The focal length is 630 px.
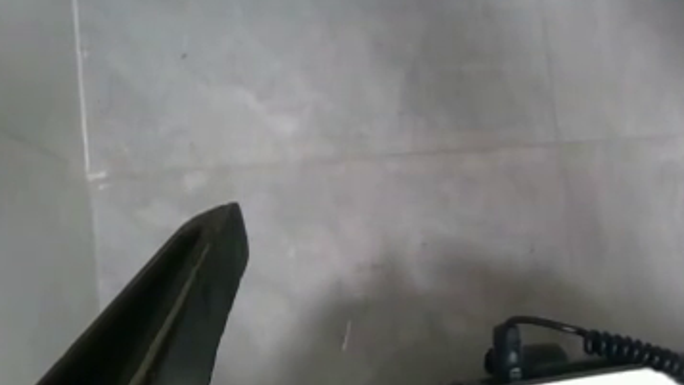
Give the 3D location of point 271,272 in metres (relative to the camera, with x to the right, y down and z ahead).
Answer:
(-0.083, 0.097, 0.773)

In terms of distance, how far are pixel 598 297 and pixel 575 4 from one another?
0.390m

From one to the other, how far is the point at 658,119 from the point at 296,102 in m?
0.477

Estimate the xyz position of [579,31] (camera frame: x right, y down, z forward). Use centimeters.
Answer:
(31.6, -21.5, 82.1)

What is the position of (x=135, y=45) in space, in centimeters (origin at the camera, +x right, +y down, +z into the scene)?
(-23.9, -17.2, 80.5)

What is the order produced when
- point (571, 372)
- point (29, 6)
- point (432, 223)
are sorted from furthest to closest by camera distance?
point (432, 223)
point (29, 6)
point (571, 372)

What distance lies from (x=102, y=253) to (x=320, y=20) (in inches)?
15.07

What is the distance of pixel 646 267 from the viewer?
778 millimetres

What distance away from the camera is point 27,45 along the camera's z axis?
0.673 m

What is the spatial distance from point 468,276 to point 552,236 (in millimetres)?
123

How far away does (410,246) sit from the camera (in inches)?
30.65

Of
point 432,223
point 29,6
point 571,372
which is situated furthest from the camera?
point 432,223

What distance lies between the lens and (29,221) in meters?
0.638

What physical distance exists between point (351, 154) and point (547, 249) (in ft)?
0.905

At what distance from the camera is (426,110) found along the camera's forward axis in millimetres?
803

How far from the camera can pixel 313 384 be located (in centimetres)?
75.4

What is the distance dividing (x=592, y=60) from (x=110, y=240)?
2.116 feet

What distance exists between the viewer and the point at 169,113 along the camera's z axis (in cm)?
79.7

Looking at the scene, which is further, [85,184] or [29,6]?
[85,184]

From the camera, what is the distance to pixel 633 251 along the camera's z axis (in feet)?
2.558

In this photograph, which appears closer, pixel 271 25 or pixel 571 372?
pixel 571 372

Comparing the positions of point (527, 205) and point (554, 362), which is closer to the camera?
point (554, 362)

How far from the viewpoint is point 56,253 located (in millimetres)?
686
